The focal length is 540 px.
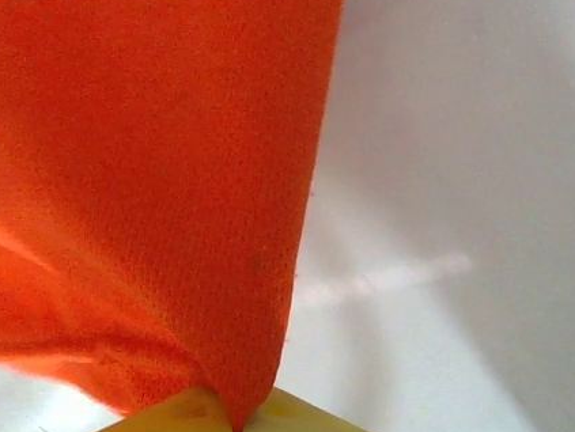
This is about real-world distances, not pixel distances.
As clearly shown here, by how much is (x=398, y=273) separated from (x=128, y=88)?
0.373 feet

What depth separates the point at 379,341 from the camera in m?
0.21

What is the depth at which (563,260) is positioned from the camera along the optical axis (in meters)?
0.19

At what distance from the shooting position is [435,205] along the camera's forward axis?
7.49 inches

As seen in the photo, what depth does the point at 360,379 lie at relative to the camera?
21.2cm

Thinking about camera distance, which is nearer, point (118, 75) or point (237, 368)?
point (237, 368)

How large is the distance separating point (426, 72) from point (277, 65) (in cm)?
5.8

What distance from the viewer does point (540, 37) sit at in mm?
173

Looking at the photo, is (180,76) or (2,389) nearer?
(180,76)

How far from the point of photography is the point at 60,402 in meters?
0.23

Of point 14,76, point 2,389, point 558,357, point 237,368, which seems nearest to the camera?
point 237,368

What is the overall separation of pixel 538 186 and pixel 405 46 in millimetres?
64

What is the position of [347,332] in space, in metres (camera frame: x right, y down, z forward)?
(0.022, 0.044, 0.207)

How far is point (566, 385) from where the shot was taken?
0.672ft

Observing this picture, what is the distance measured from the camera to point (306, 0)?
0.504 ft

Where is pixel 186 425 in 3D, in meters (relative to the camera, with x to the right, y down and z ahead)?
(-0.014, 0.030, 0.074)

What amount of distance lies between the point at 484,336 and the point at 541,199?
5.3cm

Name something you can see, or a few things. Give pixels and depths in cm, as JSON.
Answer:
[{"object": "cloth", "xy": [71, 98], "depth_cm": 16.6}]
